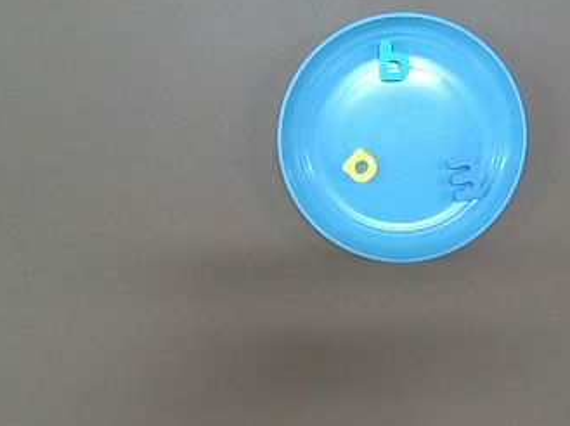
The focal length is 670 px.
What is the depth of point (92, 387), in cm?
59.2
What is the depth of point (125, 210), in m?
0.56
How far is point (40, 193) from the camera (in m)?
0.56
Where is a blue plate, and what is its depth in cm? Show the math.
Location: (401, 134)
Edges: (278, 137), (525, 137)
Size in the image = 525 − 278 = 247 px
Actual size ≈ 19.6 cm
Distance from the camera = focal length × actual size / size in the image = 670 × 19.6 / 247 = 53.2 cm
